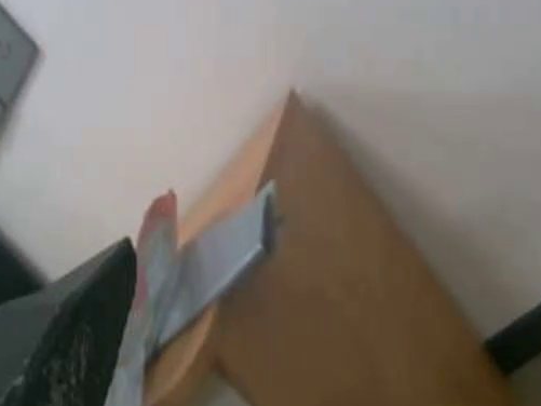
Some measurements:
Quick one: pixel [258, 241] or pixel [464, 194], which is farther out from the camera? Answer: pixel [464, 194]
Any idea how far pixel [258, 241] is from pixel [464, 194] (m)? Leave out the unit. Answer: 0.375
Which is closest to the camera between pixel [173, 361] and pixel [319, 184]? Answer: pixel [173, 361]
